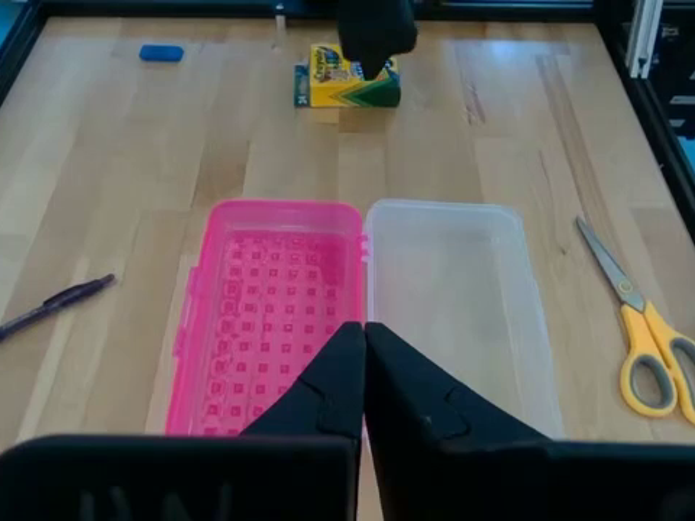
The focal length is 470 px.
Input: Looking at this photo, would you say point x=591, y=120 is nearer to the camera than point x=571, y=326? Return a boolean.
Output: false
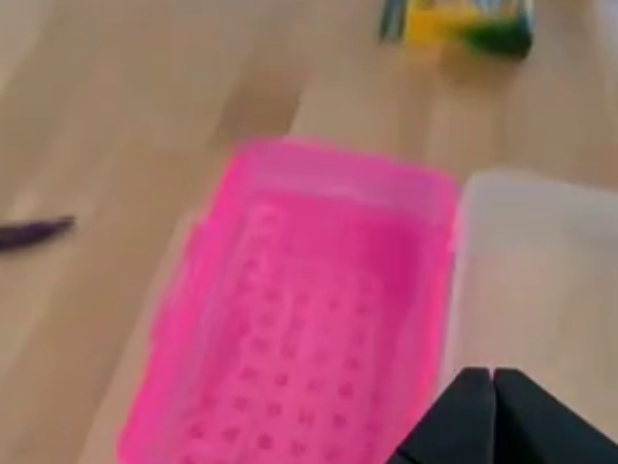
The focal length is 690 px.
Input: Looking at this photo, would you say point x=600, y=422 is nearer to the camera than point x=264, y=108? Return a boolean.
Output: true
